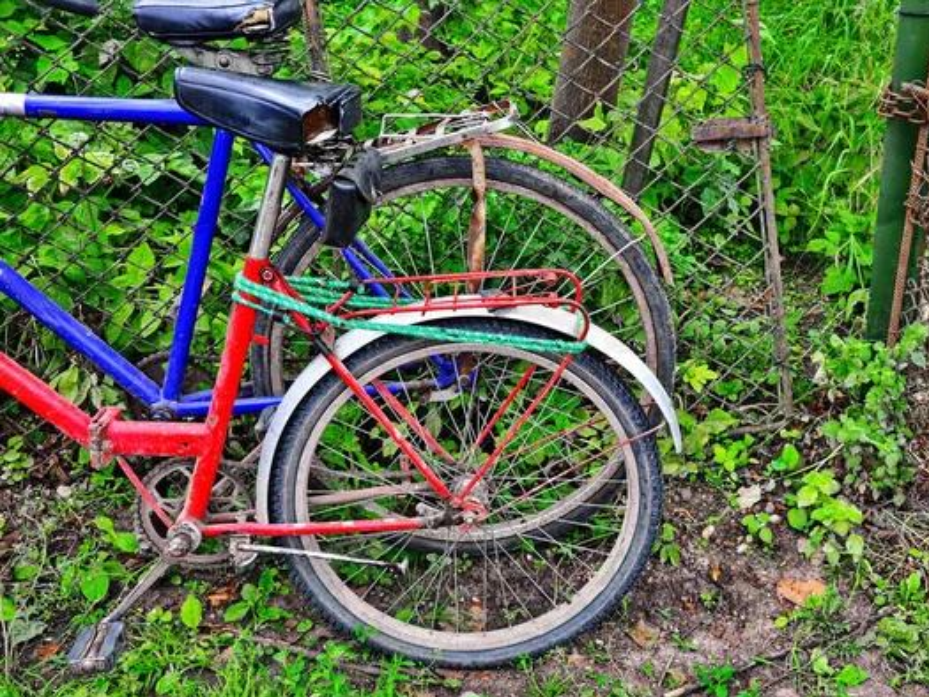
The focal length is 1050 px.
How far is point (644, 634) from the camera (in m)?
3.189
